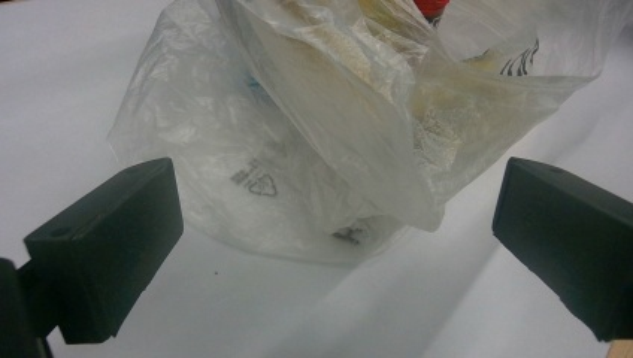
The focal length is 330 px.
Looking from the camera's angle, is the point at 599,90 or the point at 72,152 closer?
the point at 72,152

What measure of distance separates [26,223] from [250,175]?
0.115 meters

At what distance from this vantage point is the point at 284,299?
15.1cm

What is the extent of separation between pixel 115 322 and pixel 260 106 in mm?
167

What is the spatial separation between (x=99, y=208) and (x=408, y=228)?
0.509 ft

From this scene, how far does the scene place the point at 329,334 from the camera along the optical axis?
142 millimetres

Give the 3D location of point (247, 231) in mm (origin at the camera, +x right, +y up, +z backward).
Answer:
(-37, -28, -171)

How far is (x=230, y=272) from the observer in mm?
158

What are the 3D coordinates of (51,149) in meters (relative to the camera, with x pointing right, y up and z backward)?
(-0.163, 0.018, -0.198)

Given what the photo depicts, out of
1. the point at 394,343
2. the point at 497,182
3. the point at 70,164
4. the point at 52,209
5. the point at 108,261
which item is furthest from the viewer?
the point at 497,182

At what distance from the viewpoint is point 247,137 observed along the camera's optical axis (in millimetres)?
206

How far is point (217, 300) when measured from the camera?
14.7 cm

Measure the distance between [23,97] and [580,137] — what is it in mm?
425

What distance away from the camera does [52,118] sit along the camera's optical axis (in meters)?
0.217

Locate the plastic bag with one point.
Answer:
(314, 134)

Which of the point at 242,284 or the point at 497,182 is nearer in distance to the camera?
the point at 242,284

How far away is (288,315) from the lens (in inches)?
5.75

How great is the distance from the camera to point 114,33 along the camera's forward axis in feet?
0.985
